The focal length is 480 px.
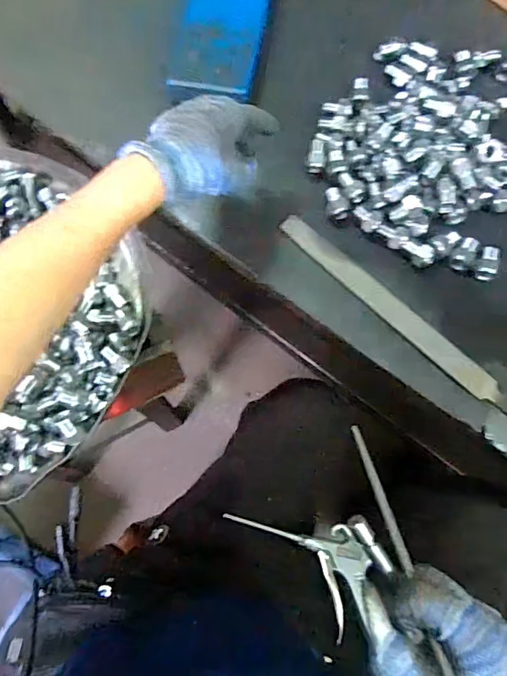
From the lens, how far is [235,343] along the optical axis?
3.394 ft

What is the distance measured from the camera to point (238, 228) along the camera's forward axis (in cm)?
50.4

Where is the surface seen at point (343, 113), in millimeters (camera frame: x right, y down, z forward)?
(95, -238, 518)

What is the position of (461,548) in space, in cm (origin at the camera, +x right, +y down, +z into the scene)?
(23.3, 23.6, 54.1)

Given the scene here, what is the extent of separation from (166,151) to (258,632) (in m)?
0.406

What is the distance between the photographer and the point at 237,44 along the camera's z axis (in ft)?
1.754

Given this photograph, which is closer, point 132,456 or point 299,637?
point 299,637

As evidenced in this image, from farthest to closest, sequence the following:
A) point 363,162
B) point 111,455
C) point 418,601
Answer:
1. point 111,455
2. point 363,162
3. point 418,601

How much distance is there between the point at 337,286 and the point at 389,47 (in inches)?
11.61

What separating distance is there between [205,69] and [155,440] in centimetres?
72.4

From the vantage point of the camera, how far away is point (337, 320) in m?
0.478

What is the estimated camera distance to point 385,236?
475 millimetres

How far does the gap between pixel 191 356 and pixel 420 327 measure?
67.8 centimetres

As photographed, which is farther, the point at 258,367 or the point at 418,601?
the point at 258,367

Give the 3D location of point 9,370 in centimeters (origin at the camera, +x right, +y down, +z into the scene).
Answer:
(-14.9, 2.0, 29.3)

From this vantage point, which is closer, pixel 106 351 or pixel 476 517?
pixel 106 351

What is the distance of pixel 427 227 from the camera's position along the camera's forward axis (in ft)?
1.567

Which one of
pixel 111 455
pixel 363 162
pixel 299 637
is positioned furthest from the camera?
pixel 111 455

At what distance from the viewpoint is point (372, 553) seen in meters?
0.284

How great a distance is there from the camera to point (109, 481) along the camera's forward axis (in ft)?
3.202

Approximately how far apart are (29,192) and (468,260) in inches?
18.56

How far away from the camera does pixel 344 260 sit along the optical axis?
0.492m

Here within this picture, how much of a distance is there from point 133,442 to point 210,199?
649 mm
